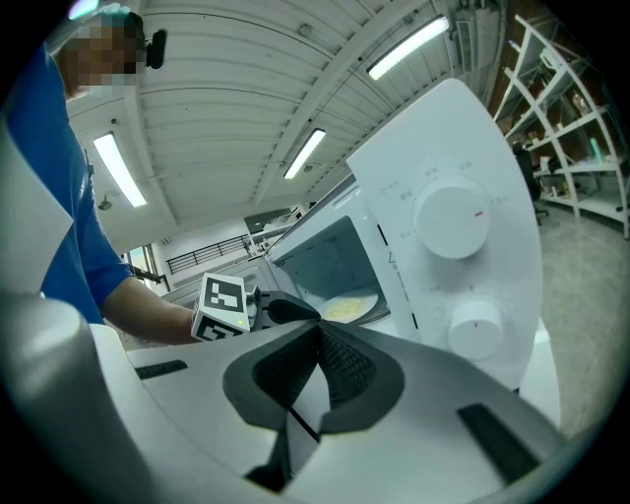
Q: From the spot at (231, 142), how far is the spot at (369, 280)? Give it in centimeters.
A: Somewhere around 237.3 cm.
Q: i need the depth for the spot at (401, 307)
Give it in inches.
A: Somewhere near 5.9 in.
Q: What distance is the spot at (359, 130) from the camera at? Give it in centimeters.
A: That's 244.4 cm.
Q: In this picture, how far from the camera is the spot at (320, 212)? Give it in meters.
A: The camera is 0.192 m from the spot at (320, 212).
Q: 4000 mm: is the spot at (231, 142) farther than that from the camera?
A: no
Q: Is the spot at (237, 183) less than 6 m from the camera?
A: yes
